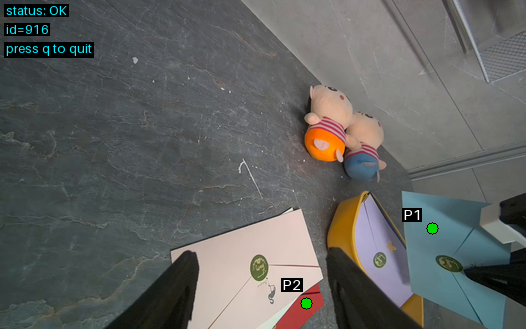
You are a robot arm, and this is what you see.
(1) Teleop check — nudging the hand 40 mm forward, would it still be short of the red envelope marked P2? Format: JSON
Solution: {"answer": true}
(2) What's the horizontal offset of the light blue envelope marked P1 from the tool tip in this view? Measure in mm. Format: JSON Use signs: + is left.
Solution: {"left_mm": -274}
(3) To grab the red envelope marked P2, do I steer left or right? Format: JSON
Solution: {"answer": "right"}
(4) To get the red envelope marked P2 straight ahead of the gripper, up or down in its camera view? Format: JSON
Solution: {"answer": "down"}
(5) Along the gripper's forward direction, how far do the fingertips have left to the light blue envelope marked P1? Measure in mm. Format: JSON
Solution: {"answer_mm": 153}
